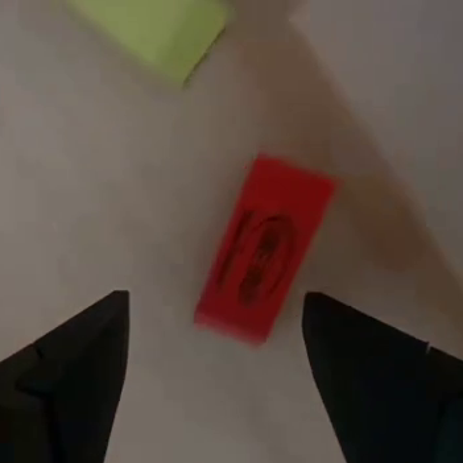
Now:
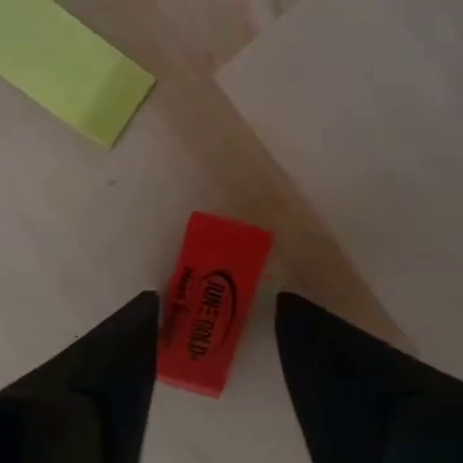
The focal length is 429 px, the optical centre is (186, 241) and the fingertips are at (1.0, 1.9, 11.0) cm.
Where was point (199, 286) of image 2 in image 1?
[257, 230]
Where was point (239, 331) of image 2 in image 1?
[291, 279]
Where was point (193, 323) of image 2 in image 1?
[246, 267]
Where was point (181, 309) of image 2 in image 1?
[236, 251]
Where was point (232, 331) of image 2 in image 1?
[285, 278]
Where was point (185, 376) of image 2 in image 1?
[230, 320]
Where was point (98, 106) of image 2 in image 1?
[174, 44]
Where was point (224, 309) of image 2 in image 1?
[278, 255]
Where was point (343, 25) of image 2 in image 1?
out of view
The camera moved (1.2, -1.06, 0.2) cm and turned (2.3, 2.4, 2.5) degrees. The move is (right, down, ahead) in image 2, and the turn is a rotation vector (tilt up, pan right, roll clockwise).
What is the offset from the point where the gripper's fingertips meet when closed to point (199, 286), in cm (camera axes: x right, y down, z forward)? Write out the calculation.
In image 1: (257, 230)
Lens distortion: small
Corrected for the turn = (257, 230) rotated by (-2.3, -2.4, -2.5) degrees = (238, 245)
Shift in y = 245 − 286 = -41 px
Pixels from centre = 245 − 241 = 4 px
Depth = (focal length × move down − pixels from centre × move ahead) / shift = (429 × (-1.06) − 4 × 0.2) / (-41) = (-454.74 − 0.8) / (-41) = -455.54 / (-41) = 11.1 cm
Right of the camera = (x − centre x) × depth / focal length = (199 − 186) × 11.1 / 429 = 0.3 cm
Down from the camera = (y − centre y) × depth / focal length = (286 − 241) × 11.1 / 429 = 1.2 cm
From the fingertips = (right, down, depth) − fingertips = (0.3, 1.2, 11.1) − (1.0, 1.9, 11.0) = (-0.7, -0.7, 0.1) cm
Is that point where the fingertips would close? yes
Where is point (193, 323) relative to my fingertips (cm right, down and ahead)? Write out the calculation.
In image 1: (246, 267)
Lens distortion: small
Corrected for the turn = (246, 267) rotated by (-2.3, -2.4, -2.5) degrees = (229, 282)
Shift in y = 282 − 323 = -41 px
Pixels from centre = 282 − 241 = 41 px
Depth = (focal length × move down − pixels from centre × move ahead) / shift = (429 × (-1.06) − 41 × 0.2) / (-41) = (-454.74 − 8.2) / (-41) = -462.94 / (-41) = 11.3 cm
Right of the camera = (x − centre x) × depth / focal length = (193 − 186) × 11.3 / 429 = 0.2 cm
Down from the camera = (y − centre y) × depth / focal length = (323 − 241) × 11.3 / 429 = 2.2 cm
From the fingertips = (right, down, depth) − fingertips = (0.2, 2.2, 11.3) − (1.0, 1.9, 11.0) = (-0.8, 0.3, 0.3) cm
Is that point where the fingertips would close? yes
